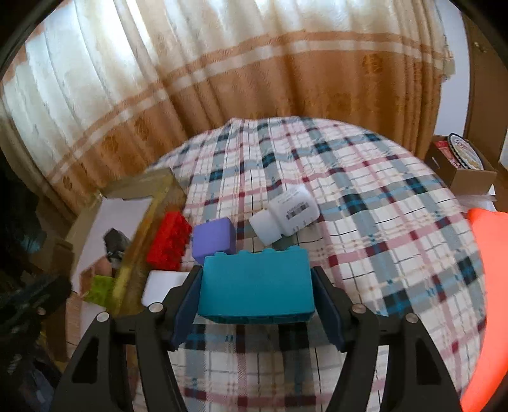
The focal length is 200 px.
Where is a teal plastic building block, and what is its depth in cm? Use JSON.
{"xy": [267, 286], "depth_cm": 9.9}
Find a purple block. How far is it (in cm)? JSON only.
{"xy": [212, 236], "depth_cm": 18.0}
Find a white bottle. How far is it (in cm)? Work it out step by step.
Pixel: (293, 209)
Edge pixels: (256, 234), (312, 196)
Apparent size = √((312 - 256)² + (234 - 196)²) = 68 px
True size ≈ 5.6 cm
Depth = focal length · true size / apparent size = 200 · 5.6 / 68 = 16.5 cm
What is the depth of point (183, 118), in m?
0.508
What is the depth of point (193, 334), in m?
0.139
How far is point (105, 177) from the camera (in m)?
0.639
